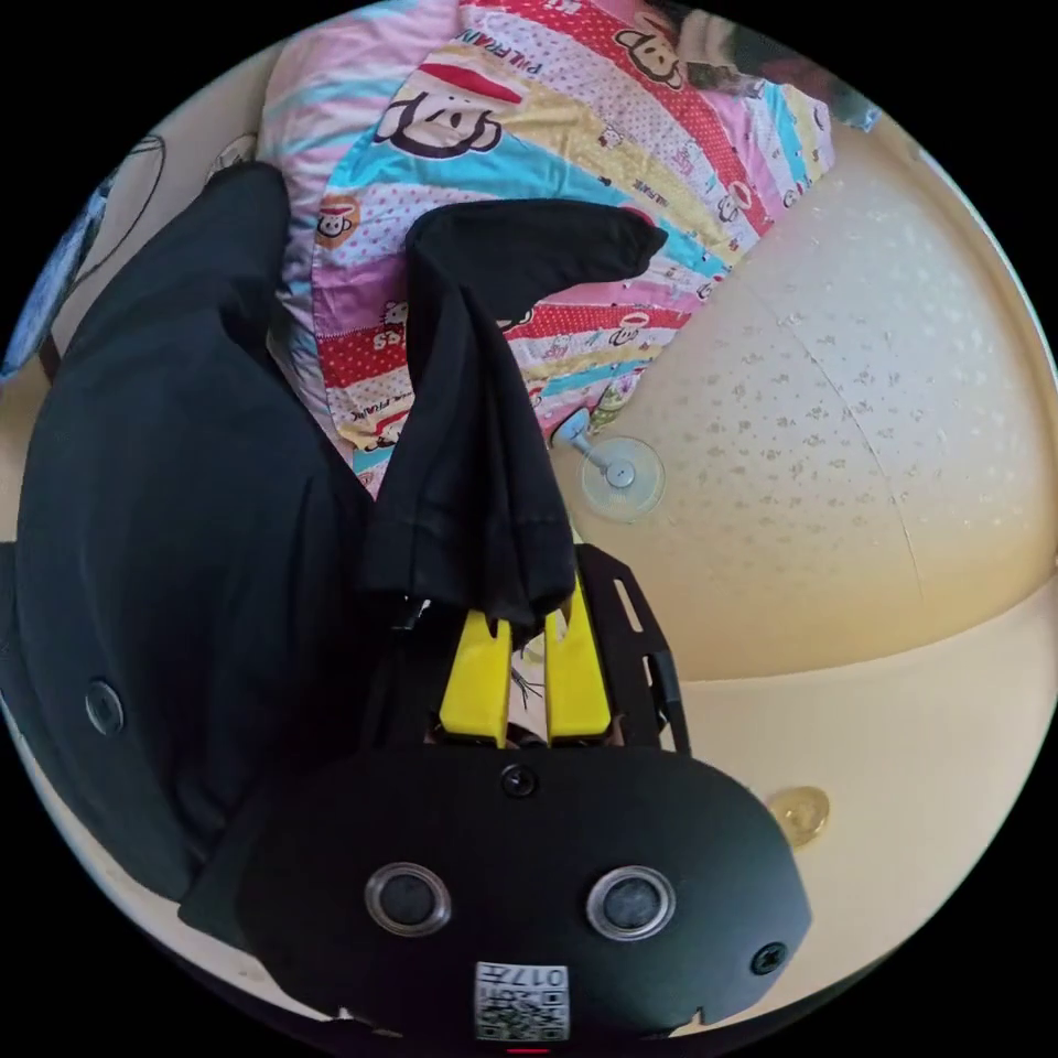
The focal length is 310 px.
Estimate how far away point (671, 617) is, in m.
2.498
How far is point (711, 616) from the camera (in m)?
2.177
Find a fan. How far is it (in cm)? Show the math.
Location: (623, 479)
Edge pixels: (581, 481), (643, 443)
Span in the image = √((643 − 581)² + (481 − 443)²) = 73 px
Real span ≈ 39.0 cm
Distance = focal length × real span ÷ span in the image = 310 × 39.0 ÷ 73 = 165.6 cm
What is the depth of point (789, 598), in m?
1.614
